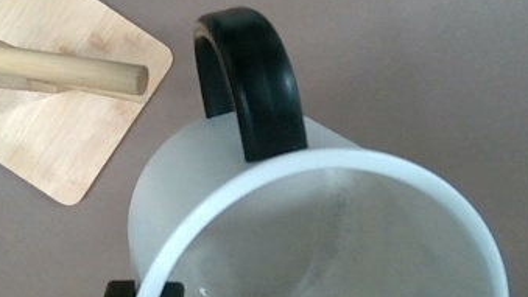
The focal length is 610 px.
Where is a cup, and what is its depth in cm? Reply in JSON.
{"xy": [323, 254], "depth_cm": 22.8}
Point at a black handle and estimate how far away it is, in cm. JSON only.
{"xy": [243, 64], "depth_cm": 14.4}
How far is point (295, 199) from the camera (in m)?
0.224
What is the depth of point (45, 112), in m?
0.514
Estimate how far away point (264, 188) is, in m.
0.224
